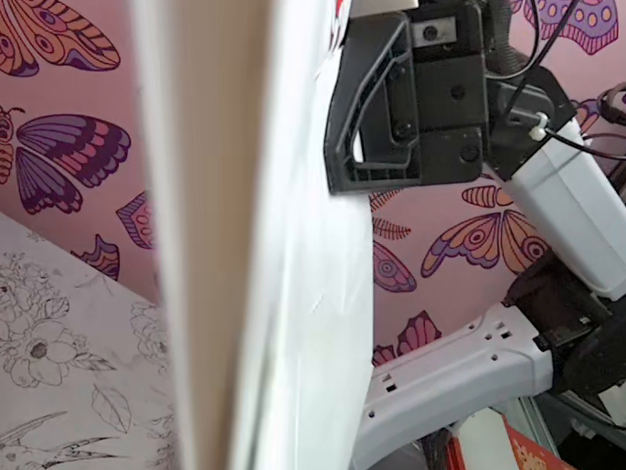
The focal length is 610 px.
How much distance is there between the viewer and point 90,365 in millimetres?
627

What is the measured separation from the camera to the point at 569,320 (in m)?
0.53

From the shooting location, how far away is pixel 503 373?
1.730 feet

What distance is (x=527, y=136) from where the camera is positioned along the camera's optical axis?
399 millimetres

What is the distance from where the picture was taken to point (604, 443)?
1262 mm

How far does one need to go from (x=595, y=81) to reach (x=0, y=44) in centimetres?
67.5

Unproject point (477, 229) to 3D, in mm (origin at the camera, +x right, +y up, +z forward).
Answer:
(196, 9, 764)

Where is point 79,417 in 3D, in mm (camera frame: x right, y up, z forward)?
(-219, -157, 570)

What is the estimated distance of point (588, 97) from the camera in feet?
2.24

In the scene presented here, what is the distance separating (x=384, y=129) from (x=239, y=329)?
180mm

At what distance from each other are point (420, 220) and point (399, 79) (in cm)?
52.5

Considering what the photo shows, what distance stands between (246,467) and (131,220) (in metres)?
0.73

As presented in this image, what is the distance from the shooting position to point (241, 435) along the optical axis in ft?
0.24

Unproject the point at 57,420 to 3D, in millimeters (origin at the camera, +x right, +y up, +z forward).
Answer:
(-233, -155, 553)

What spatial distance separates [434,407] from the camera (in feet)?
1.73

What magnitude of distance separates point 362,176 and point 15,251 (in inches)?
23.02

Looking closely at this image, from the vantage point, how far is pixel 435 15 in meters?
0.26

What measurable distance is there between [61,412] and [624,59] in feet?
2.16
